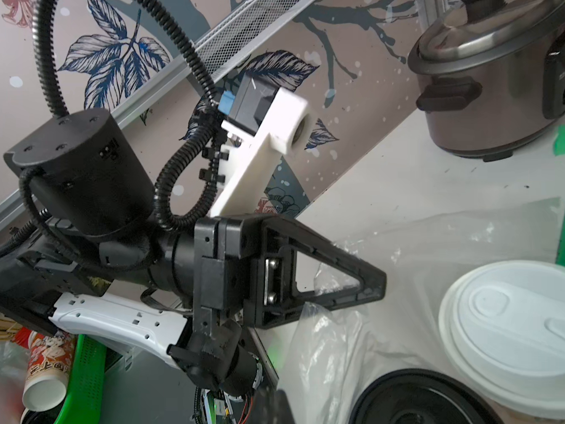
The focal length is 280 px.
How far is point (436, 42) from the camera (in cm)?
41.6
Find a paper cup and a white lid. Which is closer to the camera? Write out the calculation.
Paper cup: at (51, 352), depth ~ 53.8 cm
White lid: at (537, 337), depth ~ 15.0 cm
Comparison: 15.0 < 53.8
Closer: white lid
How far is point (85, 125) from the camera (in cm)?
16.4
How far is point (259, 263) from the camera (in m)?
0.17
